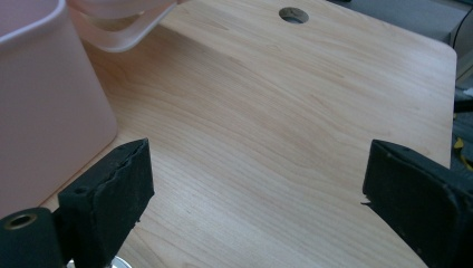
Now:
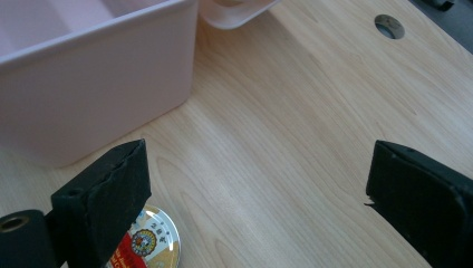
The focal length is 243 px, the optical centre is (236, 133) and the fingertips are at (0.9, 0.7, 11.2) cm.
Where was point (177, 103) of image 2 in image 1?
[108, 140]
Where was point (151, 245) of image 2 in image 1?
out of view
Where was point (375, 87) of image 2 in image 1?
[299, 66]
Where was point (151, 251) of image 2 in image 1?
out of view
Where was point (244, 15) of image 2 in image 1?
[139, 32]
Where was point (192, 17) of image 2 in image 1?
[72, 38]
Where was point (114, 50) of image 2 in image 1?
out of view
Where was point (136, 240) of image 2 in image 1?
out of view
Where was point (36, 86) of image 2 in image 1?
out of view
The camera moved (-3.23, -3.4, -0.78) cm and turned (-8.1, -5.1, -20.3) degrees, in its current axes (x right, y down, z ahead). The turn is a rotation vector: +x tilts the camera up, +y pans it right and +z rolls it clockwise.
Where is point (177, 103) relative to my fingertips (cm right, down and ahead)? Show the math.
Same point in image 1: (108, 140)
Lens distortion: small
Corrected for the turn = (108, 140) rotated by (8.1, 5.1, 20.3) degrees = (143, 66)
Shift in y = 66 - 103 = -37 px
Pixels from centre = 66 - 133 = -67 px
Depth = (focal length * move down - pixels from centre * move ahead) / shift = (243 * (-3.4) - (-67) * (-0.78)) / (-37) = (-826.2 - 52.26) / (-37) = -878.46 / (-37) = 23.7 cm
Right of the camera = (x - centre x) * depth / focal length = (177 - 236) * 23.7 / 243 = -5.8 cm
Down from the camera = (y - centre y) * depth / focal length = (103 - 133) * 23.7 / 243 = -2.9 cm
From the fingertips = (right, down, depth) - fingertips = (-5.8, -2.9, 23.7) - (0.9, 0.7, 11.2) = (-6.7, -3.6, 12.5) cm
If I closed now, would that point be between the fingertips? no
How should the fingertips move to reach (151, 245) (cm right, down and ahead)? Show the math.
Same point in image 1: out of view, so can't triangulate
Depth by eye: about 17.3 cm
Right of the camera = (x - centre x) * depth / focal length = (151 - 236) * 17.3 / 243 = -6.1 cm
Down from the camera = (y - centre y) * depth / focal length = (245 - 133) * 17.3 / 243 = 8.0 cm
From the fingertips = (right, down, depth) - fingertips = (-6.1, 8.0, 17.3) - (0.9, 0.7, 11.2) = (-7.0, 7.3, 6.1) cm
If I closed now, would that point be between the fingertips? no
